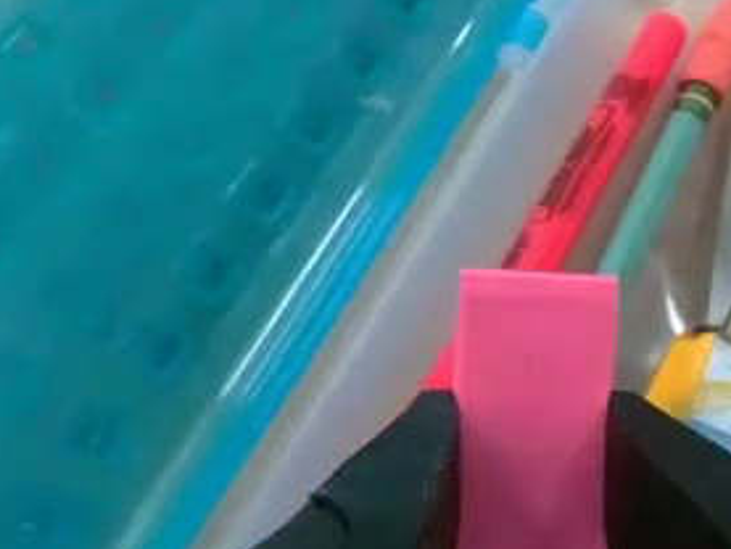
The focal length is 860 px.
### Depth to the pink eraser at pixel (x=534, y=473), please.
Measured from the camera, the pink eraser at pixel (x=534, y=473) is 9.4 cm away.

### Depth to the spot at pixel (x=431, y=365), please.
Measured from the camera, the spot at pixel (x=431, y=365) is 15.4 cm away.

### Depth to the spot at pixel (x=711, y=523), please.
Measured from the camera, the spot at pixel (x=711, y=523) is 6.7 cm away.

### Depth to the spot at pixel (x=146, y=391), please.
Measured from the camera, the spot at pixel (x=146, y=391) is 15.5 cm away.

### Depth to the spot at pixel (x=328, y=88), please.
Measured from the camera, the spot at pixel (x=328, y=88) is 17.2 cm away.

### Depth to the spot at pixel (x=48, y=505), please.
Measured from the camera, the spot at pixel (x=48, y=505) is 14.9 cm away.

